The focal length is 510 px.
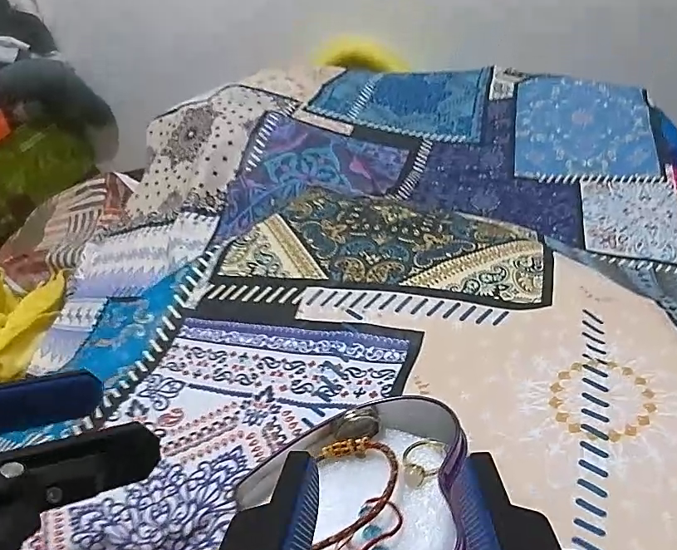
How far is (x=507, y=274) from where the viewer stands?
326mm

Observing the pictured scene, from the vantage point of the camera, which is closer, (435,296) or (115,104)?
(435,296)

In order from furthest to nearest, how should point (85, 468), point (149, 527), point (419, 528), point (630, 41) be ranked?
1. point (630, 41)
2. point (149, 527)
3. point (419, 528)
4. point (85, 468)

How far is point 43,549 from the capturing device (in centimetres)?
20.7

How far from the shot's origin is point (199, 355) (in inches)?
13.22

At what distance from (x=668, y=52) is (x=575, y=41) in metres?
0.275

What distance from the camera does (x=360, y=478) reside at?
0.209 meters

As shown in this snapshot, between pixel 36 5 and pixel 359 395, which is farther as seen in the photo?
pixel 36 5

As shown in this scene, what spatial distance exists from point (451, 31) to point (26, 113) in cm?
134.1

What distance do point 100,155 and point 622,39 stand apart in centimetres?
180.5

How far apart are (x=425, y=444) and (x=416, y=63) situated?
135.4 cm

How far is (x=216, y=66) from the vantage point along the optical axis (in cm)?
150.4

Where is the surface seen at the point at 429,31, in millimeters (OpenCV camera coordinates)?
(237, -681, 1299)

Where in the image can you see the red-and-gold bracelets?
(375, 525)

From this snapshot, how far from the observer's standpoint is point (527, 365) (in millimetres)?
256

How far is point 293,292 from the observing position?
0.351 meters

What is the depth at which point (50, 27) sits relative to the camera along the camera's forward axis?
149.3cm

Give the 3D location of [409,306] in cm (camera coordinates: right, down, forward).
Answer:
(4.4, 1.9, 31.8)
